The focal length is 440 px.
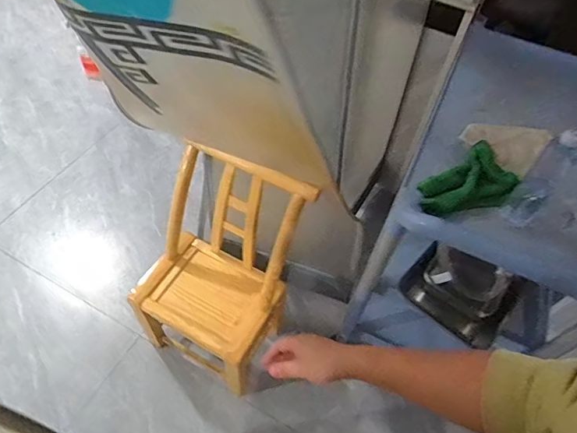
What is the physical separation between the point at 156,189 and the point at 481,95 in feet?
4.69

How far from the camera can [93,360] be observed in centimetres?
155.8

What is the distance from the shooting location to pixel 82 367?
1541 mm

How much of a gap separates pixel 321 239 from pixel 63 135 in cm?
152.4

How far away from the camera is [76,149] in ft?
6.97

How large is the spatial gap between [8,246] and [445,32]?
1.88 metres

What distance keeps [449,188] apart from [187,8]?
2.590 ft

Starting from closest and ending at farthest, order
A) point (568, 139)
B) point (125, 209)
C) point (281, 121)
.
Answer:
point (281, 121), point (568, 139), point (125, 209)

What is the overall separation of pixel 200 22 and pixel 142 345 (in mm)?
1394

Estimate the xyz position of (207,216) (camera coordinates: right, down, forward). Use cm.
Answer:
(-26.6, -0.1, 145.2)

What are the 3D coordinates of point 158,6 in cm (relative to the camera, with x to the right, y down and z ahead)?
(-13.7, -22.2, 46.7)

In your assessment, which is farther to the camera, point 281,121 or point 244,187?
point 244,187

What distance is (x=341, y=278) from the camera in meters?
1.44

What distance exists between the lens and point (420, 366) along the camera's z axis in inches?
21.55

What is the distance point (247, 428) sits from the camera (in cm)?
146.6

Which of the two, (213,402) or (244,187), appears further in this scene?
(213,402)

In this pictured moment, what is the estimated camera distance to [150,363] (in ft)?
5.12

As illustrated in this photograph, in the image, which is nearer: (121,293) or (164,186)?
(121,293)

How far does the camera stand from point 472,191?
3.390 ft

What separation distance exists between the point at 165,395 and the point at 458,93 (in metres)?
1.38

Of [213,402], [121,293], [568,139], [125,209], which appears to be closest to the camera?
[568,139]

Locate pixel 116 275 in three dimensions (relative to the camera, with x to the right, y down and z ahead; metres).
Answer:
(-0.696, 0.238, 1.782)

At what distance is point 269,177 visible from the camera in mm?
1132
